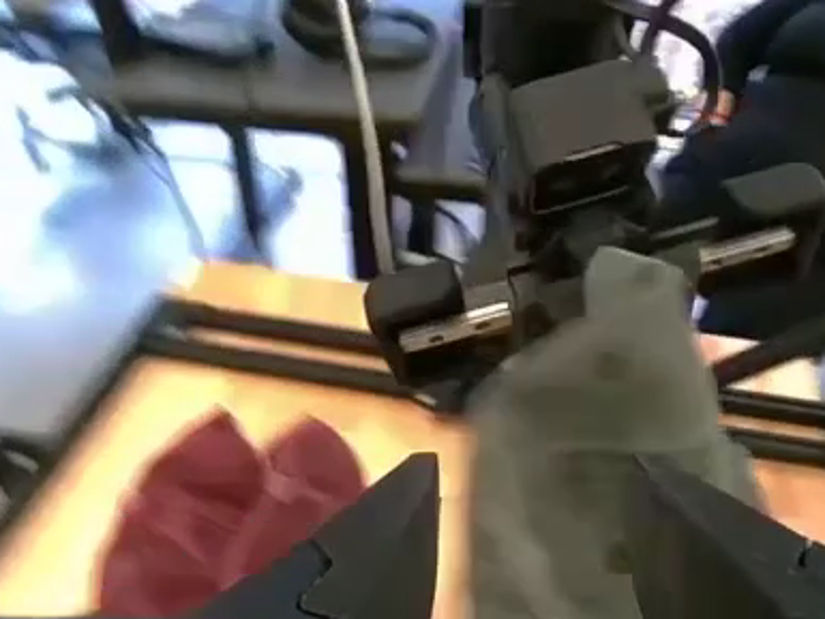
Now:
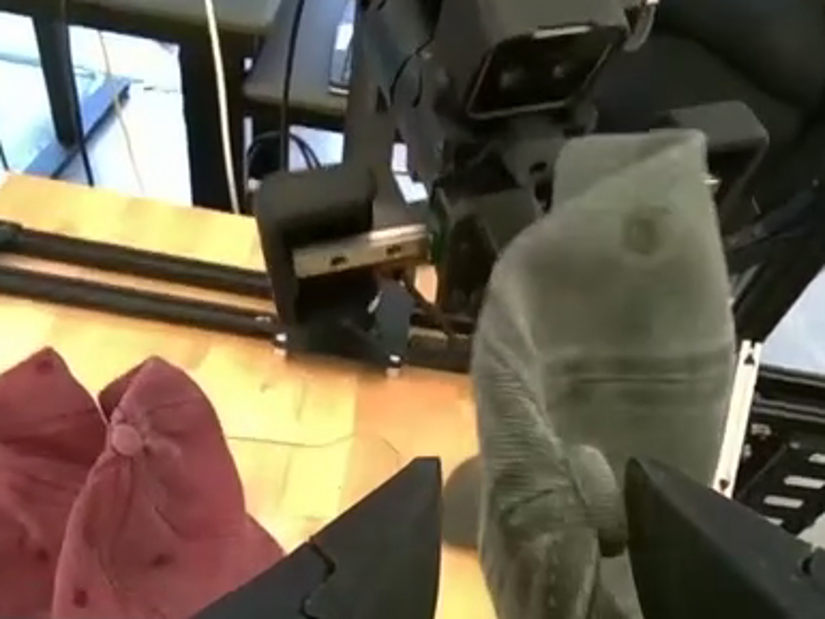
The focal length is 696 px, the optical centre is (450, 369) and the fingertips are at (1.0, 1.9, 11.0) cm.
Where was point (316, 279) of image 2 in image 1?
[419, 353]
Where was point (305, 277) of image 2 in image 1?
[409, 352]
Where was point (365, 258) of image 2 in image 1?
[457, 334]
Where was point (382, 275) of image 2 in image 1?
[482, 343]
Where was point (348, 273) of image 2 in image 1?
[446, 346]
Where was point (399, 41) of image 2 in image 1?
[492, 137]
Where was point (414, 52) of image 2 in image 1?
[499, 150]
